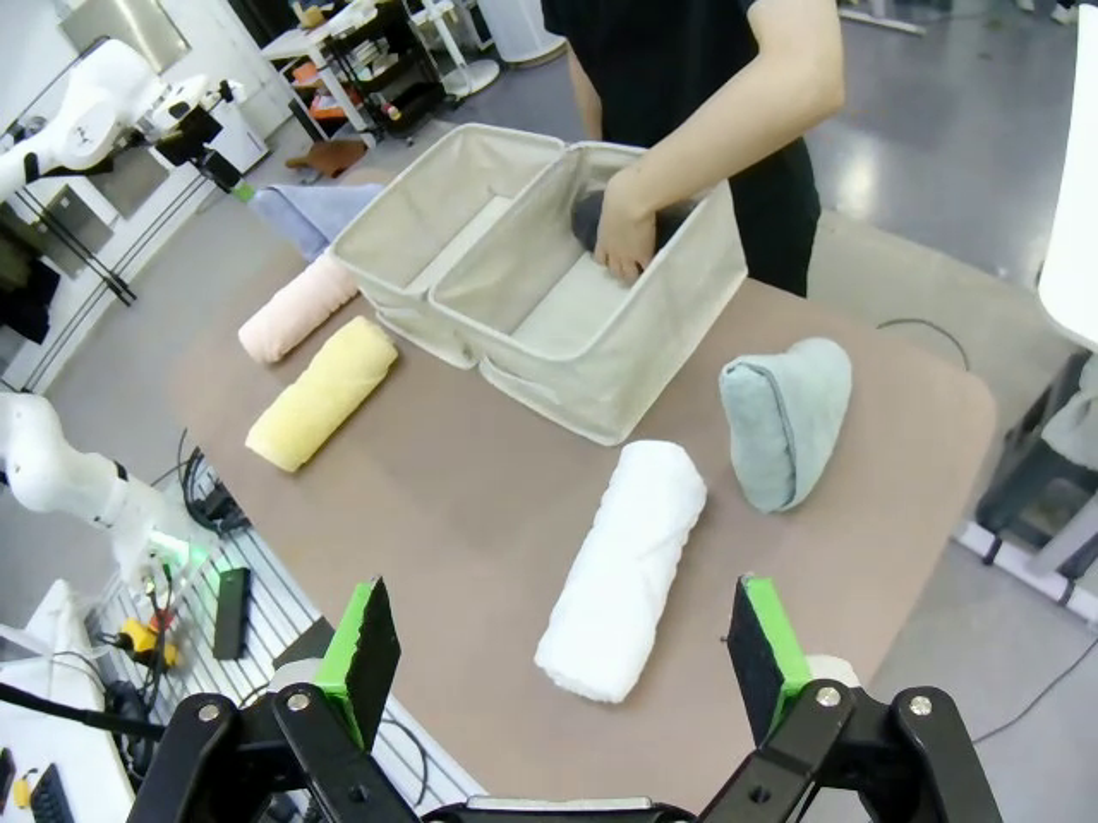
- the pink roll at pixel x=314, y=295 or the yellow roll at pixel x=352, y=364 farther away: the pink roll
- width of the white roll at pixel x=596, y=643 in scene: 79 mm
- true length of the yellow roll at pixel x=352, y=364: 214 mm
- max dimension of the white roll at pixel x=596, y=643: 219 mm
